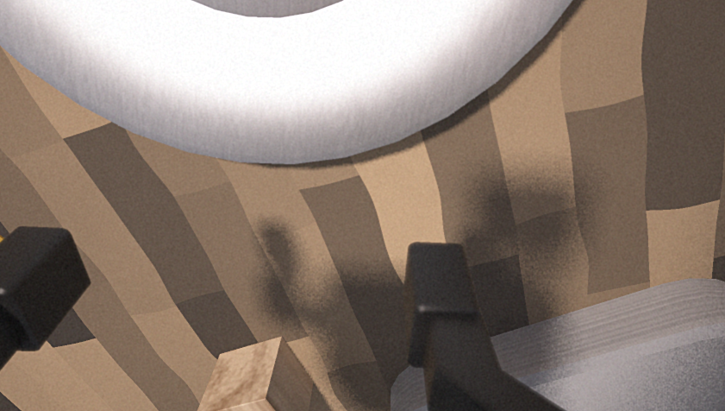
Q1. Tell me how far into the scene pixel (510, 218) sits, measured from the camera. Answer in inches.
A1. 6.9 inches.

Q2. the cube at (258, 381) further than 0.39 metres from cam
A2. No.

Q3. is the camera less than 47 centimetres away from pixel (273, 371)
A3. Yes.

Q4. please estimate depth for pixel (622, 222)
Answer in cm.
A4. 17.5 centimetres.

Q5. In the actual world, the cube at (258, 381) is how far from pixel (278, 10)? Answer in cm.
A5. 14.9 centimetres.

